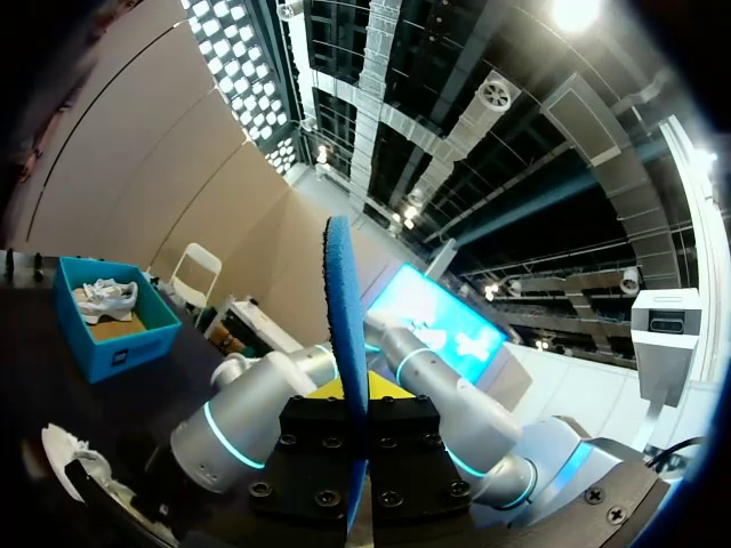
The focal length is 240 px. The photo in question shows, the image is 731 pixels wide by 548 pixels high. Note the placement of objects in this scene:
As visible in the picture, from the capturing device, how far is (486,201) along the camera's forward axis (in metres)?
5.043

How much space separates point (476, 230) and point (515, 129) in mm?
2989

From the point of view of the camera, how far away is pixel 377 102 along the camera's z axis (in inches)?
151.54

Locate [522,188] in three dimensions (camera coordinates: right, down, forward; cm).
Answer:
(334.6, -190.7, 401.5)

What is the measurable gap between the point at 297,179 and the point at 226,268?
21.997 ft

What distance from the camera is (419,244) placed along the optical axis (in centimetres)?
857.0

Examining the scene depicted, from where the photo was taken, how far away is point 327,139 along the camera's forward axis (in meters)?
6.532

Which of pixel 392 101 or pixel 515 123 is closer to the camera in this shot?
pixel 515 123

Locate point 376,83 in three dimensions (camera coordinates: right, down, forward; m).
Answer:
(0.246, -3.673, 3.432)

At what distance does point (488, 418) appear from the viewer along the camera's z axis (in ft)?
0.825

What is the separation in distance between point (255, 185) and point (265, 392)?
2583 millimetres

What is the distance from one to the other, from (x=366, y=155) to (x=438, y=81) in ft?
9.860

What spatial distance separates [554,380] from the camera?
2003 mm

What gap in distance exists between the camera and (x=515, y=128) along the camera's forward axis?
302.6 cm

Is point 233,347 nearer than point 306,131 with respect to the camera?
Yes

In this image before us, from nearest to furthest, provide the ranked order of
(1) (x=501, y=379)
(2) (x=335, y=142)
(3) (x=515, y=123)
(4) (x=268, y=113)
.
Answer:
(1) (x=501, y=379) < (3) (x=515, y=123) < (4) (x=268, y=113) < (2) (x=335, y=142)

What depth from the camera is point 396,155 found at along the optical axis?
5703 mm

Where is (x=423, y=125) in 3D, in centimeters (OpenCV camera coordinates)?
(114.3, -295.0, 382.9)

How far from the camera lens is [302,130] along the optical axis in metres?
6.507

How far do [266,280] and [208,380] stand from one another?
1824 millimetres

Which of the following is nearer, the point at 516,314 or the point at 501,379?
the point at 501,379

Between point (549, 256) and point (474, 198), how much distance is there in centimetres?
245.2

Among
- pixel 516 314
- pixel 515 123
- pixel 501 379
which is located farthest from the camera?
pixel 516 314
